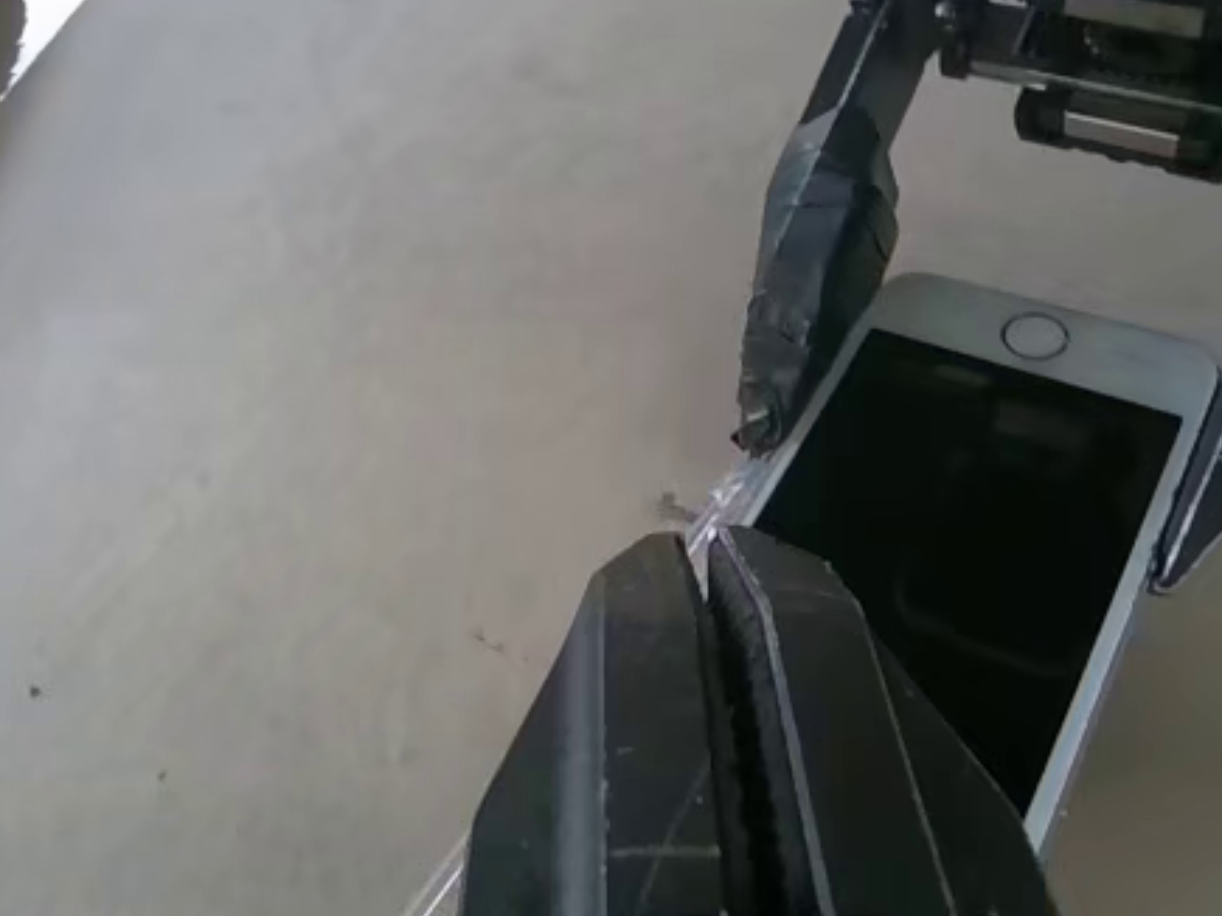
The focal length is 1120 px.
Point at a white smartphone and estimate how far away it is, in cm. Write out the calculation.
Location: (984, 459)
Edge pixels: (770, 469), (1134, 602)
Apparent size = sqrt((1134 - 770)^2 + (602 - 469)^2) = 388 px
True size: about 5.4 cm
Depth = focal length * true size / apparent size = 1120 * 5.4 / 388 = 15.6 cm
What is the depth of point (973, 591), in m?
0.153
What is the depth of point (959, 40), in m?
0.182
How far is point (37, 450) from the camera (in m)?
0.198
